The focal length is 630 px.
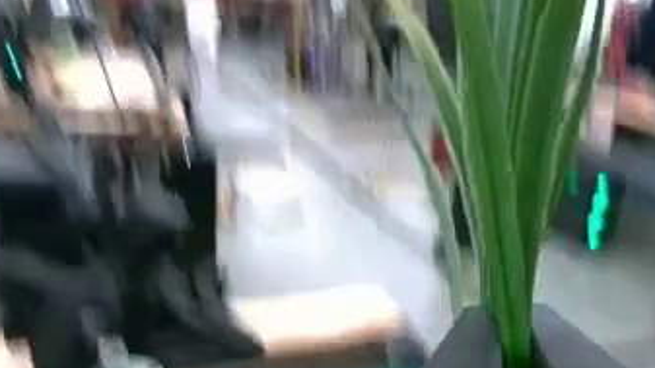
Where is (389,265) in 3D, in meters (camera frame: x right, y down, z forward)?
(0.305, 0.391, 2.974)

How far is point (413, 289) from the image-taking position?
273.8 cm

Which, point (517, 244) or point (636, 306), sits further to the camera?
point (636, 306)

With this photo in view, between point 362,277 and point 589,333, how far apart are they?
1.024 metres

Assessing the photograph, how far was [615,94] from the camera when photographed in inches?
133.64

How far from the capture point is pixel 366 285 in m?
2.756

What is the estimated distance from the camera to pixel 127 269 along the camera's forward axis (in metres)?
0.497

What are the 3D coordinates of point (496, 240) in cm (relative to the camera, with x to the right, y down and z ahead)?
(2.6, 0.9, 9.3)

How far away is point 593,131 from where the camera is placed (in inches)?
138.06

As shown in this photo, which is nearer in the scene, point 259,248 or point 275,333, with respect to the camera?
point 275,333

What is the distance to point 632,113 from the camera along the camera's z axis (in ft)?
10.449

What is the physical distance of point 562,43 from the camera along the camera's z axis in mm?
89

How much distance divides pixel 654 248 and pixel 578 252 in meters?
0.521

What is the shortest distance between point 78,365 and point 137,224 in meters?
0.195

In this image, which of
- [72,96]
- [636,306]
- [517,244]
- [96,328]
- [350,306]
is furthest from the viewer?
[636,306]

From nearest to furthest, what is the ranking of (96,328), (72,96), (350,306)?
(96,328)
(350,306)
(72,96)

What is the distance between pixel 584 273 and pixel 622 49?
1.480 metres

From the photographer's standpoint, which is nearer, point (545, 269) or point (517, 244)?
point (517, 244)

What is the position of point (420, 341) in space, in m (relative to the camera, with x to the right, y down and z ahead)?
(0.118, 0.198, 0.771)

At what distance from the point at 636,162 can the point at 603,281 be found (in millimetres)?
743

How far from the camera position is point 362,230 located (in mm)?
3376

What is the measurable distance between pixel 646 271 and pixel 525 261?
3469 mm

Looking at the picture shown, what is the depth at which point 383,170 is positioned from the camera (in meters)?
4.395
